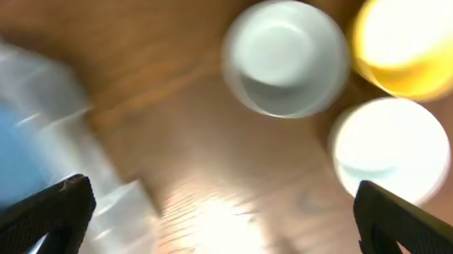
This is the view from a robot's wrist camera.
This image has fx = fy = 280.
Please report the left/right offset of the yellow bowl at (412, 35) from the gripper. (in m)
right 0.229
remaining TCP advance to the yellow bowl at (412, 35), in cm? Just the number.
25.8
